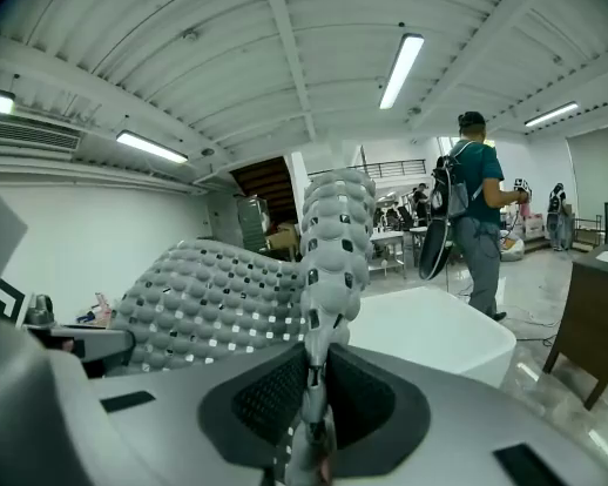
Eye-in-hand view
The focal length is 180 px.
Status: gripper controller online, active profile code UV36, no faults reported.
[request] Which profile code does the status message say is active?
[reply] The active profile code is UV36.
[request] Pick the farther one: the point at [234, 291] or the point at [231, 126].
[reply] The point at [231, 126].
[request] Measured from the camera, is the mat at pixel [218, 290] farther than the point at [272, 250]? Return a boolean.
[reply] False
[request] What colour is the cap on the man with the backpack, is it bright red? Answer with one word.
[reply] Black
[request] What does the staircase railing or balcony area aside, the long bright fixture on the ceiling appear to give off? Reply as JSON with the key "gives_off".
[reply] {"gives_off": "light"}
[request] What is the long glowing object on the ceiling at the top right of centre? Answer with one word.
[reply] Light
